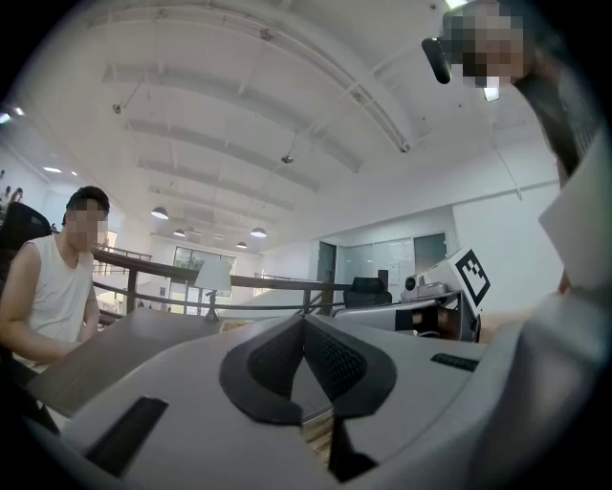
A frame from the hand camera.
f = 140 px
the spot at pixel (374,142) camera range:
2.17 metres.
the spot at pixel (228,233) camera range:
6.20 metres.
the spot at pixel (430,179) camera range:
1.74 metres.
the spot at pixel (265,275) camera range:
5.80 metres.
